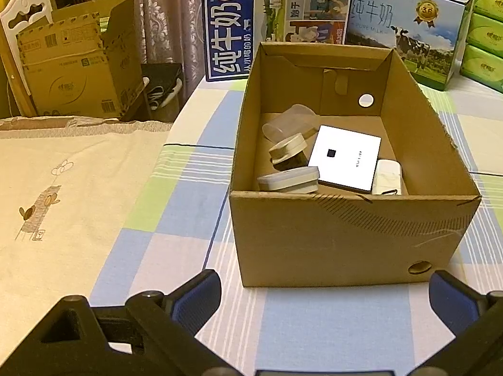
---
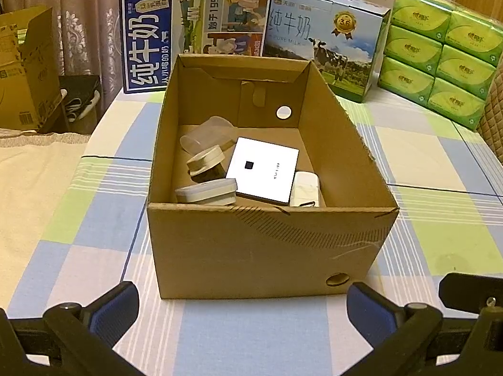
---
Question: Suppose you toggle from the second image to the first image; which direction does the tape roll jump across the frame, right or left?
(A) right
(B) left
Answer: (A)

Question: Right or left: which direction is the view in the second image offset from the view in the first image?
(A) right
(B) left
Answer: (A)

